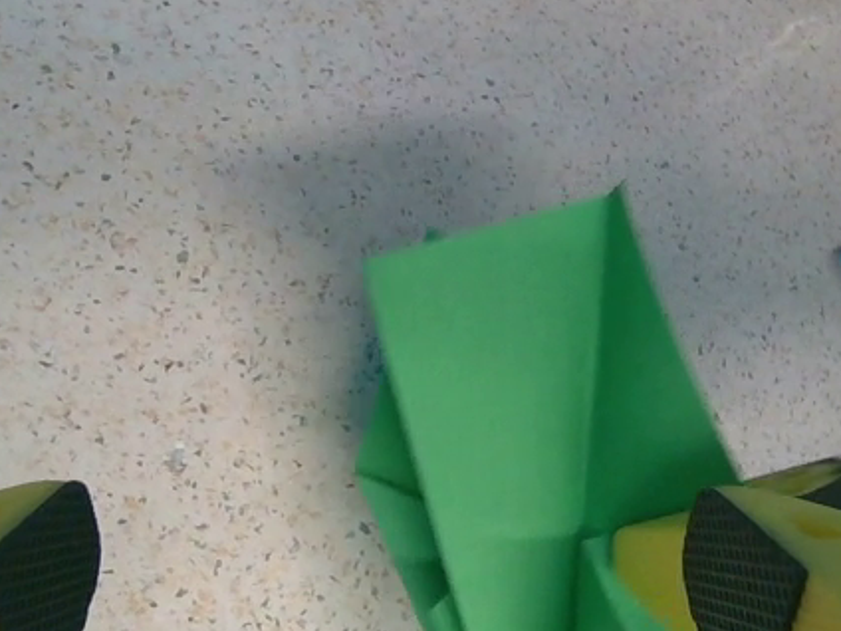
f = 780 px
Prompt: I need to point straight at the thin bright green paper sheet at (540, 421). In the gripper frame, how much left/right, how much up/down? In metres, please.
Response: Shift 0.046 m to the right and 0.083 m down.

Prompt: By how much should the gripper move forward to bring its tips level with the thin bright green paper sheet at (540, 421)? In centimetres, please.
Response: 11.8 cm or so.

